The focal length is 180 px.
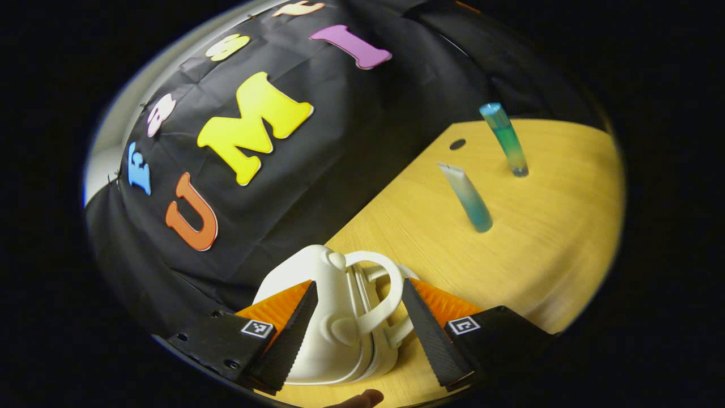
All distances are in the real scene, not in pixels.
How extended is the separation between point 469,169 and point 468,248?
20.7 cm

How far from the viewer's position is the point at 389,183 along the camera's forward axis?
551mm

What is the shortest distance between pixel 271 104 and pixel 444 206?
55.3 centimetres

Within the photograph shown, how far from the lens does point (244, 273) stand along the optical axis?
0.57 meters

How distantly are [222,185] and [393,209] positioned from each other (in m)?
0.55

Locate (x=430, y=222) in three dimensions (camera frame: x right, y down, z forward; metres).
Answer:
(0.125, 0.034, 0.311)

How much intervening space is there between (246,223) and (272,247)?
131 mm

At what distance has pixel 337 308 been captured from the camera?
5.50 inches

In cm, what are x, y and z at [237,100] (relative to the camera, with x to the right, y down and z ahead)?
(-39.8, -38.6, 37.3)

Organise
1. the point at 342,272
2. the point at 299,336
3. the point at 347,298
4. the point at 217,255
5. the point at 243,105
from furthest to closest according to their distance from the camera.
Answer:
the point at 217,255, the point at 243,105, the point at 342,272, the point at 347,298, the point at 299,336

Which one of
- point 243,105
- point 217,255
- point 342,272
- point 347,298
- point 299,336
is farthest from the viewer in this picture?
point 217,255

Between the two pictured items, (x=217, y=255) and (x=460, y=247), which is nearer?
(x=460, y=247)

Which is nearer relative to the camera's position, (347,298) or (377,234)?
(347,298)

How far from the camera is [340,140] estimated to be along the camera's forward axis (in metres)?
0.48

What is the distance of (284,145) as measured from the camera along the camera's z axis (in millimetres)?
460

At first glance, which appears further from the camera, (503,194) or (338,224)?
(338,224)

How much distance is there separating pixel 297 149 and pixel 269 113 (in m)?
0.16

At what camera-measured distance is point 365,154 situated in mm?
510

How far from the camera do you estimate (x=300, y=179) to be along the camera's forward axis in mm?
502

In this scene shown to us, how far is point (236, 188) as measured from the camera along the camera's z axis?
478 mm

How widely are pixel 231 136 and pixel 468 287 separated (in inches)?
27.25

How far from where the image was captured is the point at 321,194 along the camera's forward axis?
0.53 meters

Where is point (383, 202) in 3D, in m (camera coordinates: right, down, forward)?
(0.060, -0.011, 0.499)
